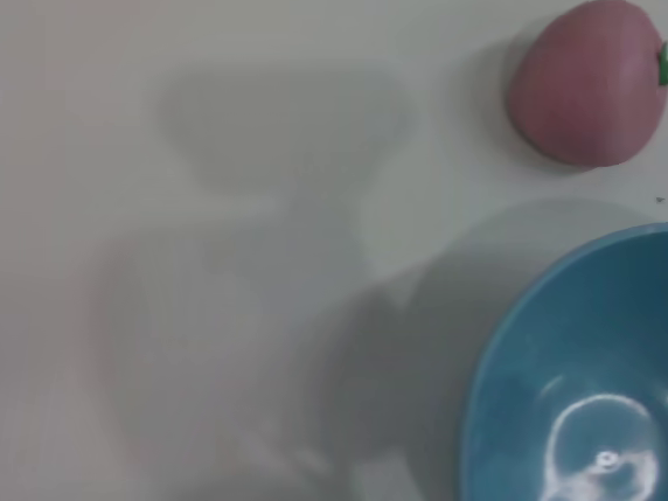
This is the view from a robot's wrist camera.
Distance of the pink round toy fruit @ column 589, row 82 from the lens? Approx. 0.259 m.
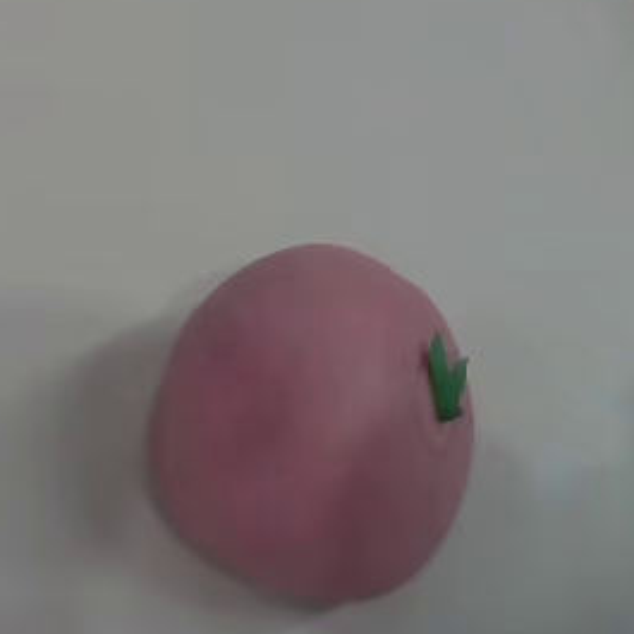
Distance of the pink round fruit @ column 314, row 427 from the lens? Approx. 0.237 m.
